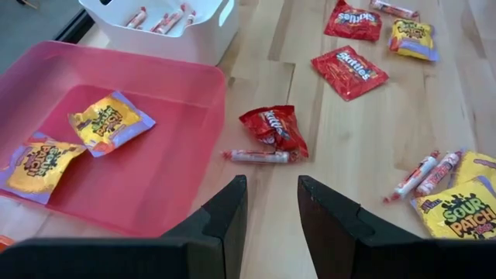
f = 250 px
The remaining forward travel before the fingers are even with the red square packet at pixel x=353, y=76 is 10.1 inches.
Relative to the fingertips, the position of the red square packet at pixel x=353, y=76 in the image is higher.
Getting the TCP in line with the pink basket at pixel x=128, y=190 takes 5.8 inches to the left and 3.6 inches down.
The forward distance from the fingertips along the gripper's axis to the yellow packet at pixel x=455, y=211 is 4.0 inches.
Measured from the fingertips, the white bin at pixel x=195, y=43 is 10.5 inches away.
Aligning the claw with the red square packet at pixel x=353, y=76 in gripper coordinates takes 5.1 inches to the right and 0.9 inches up.
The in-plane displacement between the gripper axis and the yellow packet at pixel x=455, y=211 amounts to 7.2 inches to the right and 3.4 inches down.
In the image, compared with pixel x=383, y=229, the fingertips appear higher.
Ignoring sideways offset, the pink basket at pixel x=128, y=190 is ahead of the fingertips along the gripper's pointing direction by 5.8 inches.
